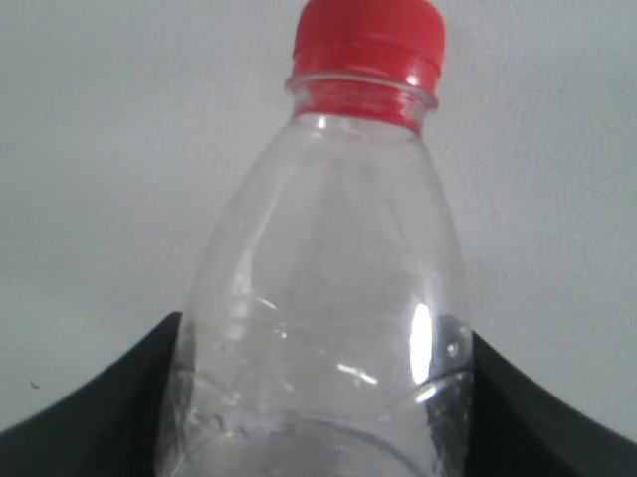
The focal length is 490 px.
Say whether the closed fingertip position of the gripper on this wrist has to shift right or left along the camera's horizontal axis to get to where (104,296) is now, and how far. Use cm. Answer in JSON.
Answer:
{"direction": "left", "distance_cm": 9.1}

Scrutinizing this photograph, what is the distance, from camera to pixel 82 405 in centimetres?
7.7

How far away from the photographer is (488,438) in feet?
0.268

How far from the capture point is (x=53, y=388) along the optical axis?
0.231 meters

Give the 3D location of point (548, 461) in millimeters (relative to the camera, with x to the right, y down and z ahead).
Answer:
(29, 31, 62)

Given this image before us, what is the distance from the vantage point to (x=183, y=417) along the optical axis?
107 millimetres

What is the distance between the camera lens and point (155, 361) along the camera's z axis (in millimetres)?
92

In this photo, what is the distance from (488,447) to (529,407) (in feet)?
0.035

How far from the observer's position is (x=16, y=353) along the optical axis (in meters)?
0.231

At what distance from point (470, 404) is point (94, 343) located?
182 millimetres

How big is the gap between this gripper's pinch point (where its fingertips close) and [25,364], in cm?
17.9

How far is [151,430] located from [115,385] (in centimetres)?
1.2

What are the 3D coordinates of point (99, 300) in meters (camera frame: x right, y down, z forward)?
(-0.094, 0.035, 0.213)

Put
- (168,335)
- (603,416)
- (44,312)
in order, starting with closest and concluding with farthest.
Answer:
1. (168,335)
2. (603,416)
3. (44,312)

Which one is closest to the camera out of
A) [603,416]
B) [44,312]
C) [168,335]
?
[168,335]

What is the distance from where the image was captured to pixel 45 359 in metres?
0.228

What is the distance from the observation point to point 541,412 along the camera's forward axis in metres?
0.076

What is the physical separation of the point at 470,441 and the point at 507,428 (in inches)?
0.72

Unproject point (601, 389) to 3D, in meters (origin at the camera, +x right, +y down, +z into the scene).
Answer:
(0.096, 0.058, 0.167)

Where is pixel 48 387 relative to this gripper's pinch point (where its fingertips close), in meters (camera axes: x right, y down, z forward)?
(-0.125, 0.047, 0.111)

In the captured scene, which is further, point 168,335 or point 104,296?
point 104,296

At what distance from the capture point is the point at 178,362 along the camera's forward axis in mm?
103

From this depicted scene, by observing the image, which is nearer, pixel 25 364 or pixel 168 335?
pixel 168 335

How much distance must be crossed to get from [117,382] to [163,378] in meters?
0.012
